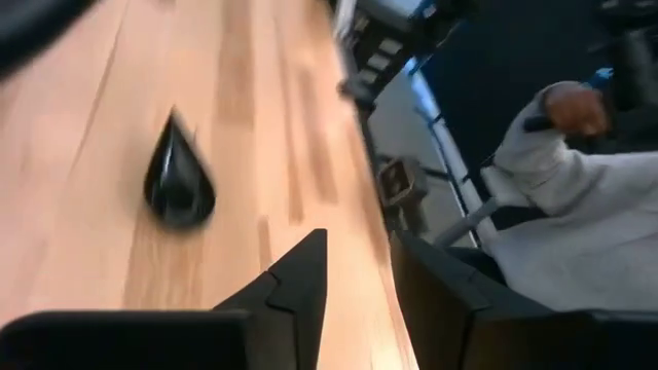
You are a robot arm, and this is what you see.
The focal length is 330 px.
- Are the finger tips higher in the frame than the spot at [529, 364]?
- Yes.
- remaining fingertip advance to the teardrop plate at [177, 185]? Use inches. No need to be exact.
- Looks like 5 in.
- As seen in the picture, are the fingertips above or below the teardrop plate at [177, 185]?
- The fingertips appear below the teardrop plate at [177, 185] in the picture.
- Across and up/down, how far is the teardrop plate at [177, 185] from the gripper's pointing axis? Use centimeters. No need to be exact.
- Move the gripper 13 cm to the left and 3 cm down.
